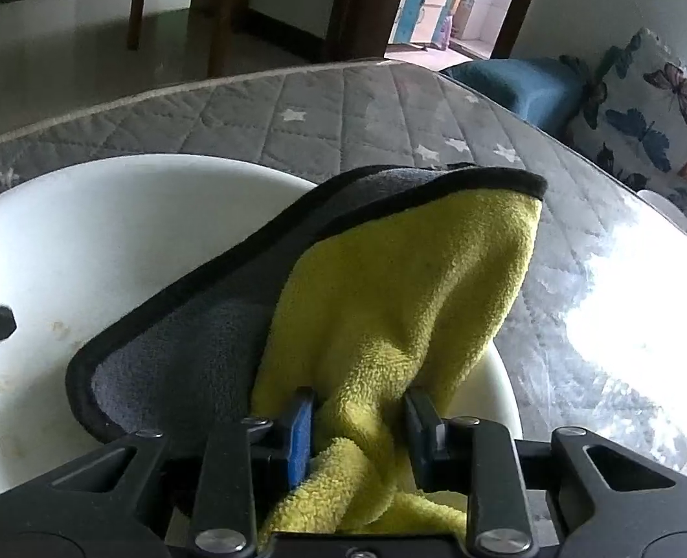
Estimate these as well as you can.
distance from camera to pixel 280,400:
14.5 cm
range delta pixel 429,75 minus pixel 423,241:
37.4 cm
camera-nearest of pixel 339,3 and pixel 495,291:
pixel 495,291
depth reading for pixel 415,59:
278.3 cm
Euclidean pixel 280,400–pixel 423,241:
6.7 cm
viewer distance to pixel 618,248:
33.4 cm
